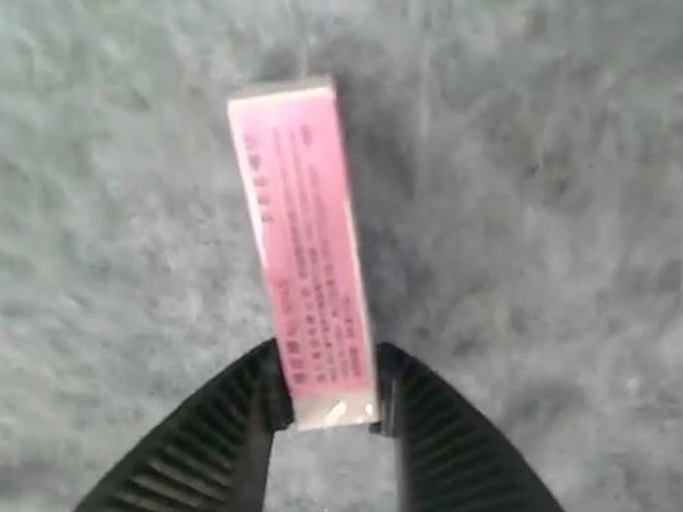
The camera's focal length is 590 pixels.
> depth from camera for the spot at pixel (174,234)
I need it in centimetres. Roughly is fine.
12 centimetres
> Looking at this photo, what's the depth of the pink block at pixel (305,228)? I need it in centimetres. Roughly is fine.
10 centimetres
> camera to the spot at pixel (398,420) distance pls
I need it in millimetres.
109 millimetres
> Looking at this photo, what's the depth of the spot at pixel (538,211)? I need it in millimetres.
111 millimetres
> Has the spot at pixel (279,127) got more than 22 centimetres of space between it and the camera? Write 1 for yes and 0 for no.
0
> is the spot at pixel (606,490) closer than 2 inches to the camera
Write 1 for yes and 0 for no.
0
